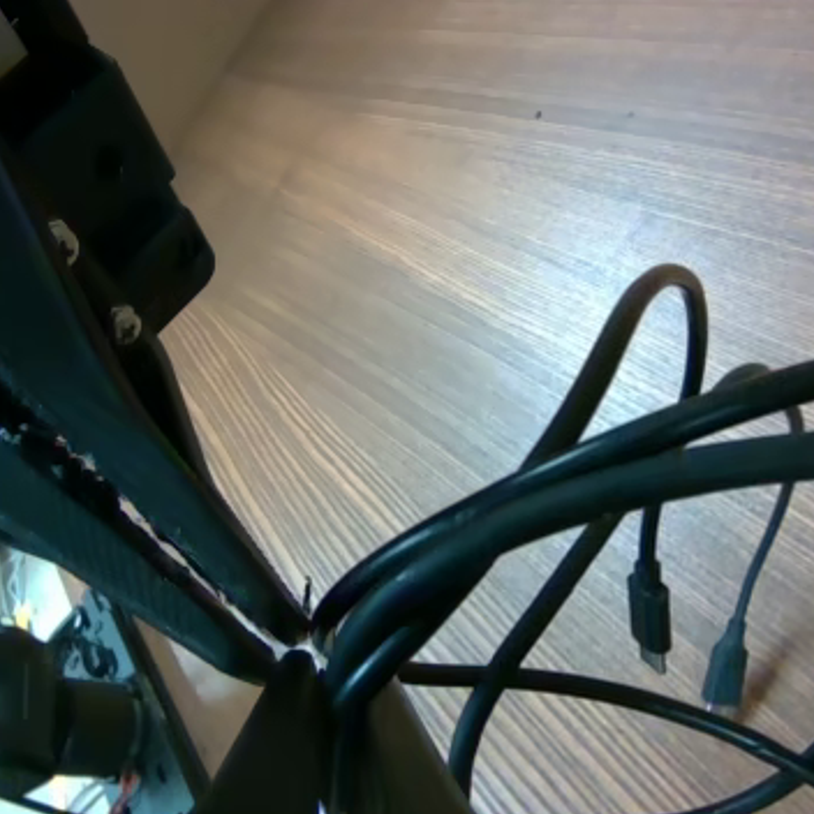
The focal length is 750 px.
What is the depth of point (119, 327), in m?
0.13
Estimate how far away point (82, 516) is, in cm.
9.2
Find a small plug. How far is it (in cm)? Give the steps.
Location: (727, 655)
Endpoints: (719, 714), (733, 620)
Size in pixels = √((733 - 719)² + (714 - 620)²) = 95 px
True size ≈ 4.0 cm
Depth = focal length × true size / size in pixels = 750 × 4.0 / 95 = 31.6 cm
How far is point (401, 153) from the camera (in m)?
0.61
